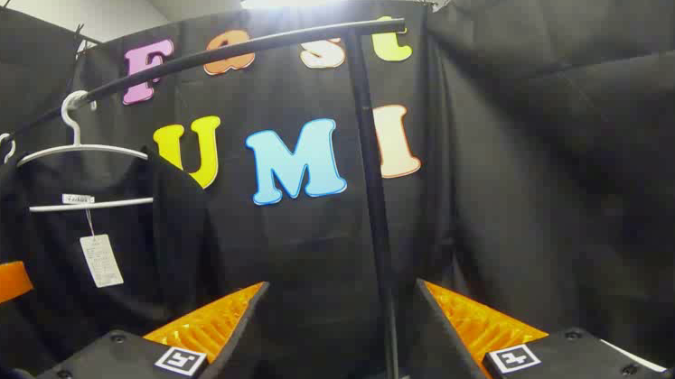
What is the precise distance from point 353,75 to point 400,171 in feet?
2.516

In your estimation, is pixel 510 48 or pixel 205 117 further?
pixel 205 117

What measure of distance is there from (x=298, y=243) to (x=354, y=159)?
1.285 ft

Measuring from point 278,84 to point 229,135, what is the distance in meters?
0.294

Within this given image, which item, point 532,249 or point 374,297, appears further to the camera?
point 374,297

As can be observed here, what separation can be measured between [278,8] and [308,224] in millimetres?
1113

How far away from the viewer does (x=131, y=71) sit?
38.38 inches

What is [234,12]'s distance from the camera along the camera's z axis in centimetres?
106.8

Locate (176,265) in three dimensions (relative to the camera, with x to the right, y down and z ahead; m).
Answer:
(-0.239, 0.134, 0.373)

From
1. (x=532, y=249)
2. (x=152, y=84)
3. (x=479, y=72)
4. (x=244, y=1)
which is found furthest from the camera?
(x=244, y=1)

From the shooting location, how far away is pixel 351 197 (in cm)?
101.1

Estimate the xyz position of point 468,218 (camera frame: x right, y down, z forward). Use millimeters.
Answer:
(421, 114, 864)

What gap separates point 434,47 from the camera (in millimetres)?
1039

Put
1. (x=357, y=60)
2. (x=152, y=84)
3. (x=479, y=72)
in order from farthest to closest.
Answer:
(x=152, y=84)
(x=479, y=72)
(x=357, y=60)

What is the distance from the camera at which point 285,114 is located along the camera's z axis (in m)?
1.027

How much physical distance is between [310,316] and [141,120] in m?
1.126

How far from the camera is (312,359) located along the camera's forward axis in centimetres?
100.0

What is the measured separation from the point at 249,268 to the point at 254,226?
17.9cm

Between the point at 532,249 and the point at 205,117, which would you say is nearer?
the point at 532,249

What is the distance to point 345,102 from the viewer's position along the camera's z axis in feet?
3.364

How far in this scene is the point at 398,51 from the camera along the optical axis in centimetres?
105.2

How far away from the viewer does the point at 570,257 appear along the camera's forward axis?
565 millimetres

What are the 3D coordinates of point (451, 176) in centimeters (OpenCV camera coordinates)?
(39.6, -4.6, 95.2)
